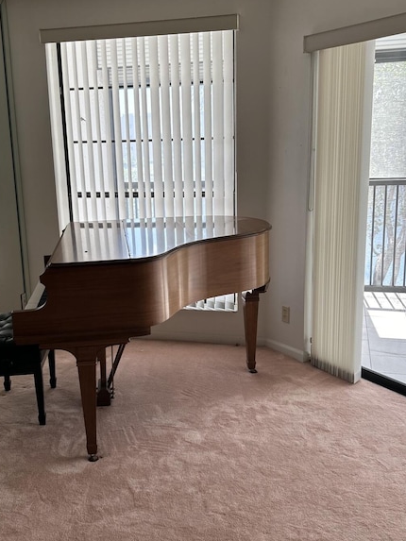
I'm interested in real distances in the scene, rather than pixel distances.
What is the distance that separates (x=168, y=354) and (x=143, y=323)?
4.97 feet

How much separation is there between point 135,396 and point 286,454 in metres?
1.02

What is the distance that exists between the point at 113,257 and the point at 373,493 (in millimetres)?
1488

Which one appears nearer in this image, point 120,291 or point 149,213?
point 120,291

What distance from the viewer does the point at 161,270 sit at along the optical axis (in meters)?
2.56

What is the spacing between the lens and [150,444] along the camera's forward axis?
282cm

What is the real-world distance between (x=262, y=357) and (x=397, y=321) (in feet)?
4.58

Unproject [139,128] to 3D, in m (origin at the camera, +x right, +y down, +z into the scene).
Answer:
(-0.44, -0.98, 3.93)

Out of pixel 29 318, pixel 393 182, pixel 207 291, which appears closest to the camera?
pixel 29 318

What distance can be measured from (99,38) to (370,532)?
3276 millimetres

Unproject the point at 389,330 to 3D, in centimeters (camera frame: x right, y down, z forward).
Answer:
(142, 46, 446)

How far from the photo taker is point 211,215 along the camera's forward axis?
3.92 m

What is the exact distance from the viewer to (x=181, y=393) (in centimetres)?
338

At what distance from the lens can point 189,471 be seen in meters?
2.59

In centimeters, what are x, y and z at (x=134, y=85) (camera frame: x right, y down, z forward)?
(-47, -126, 386)

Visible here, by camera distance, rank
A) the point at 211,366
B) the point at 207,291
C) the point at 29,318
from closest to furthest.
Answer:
the point at 29,318 → the point at 207,291 → the point at 211,366

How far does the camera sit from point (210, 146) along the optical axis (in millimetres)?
3909

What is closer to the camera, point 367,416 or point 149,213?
point 367,416

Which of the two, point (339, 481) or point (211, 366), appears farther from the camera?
point (211, 366)

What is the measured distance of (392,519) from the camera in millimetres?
2274

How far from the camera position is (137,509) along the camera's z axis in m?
2.33

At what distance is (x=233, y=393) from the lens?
337cm

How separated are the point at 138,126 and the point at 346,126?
1.41 meters
